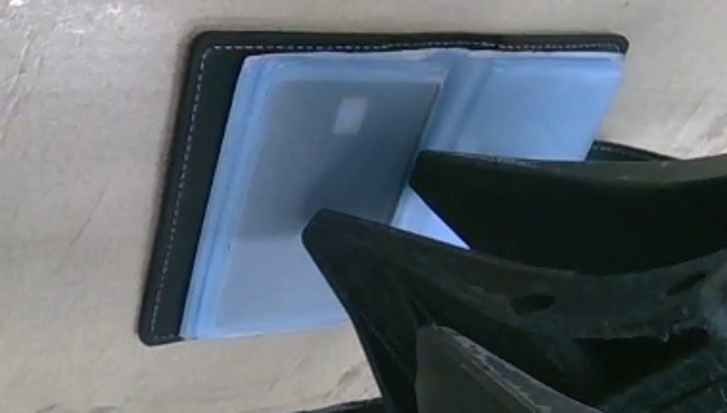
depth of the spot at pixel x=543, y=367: 180 mm
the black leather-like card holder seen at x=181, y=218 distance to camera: 224 mm
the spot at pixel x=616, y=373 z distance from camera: 170 mm
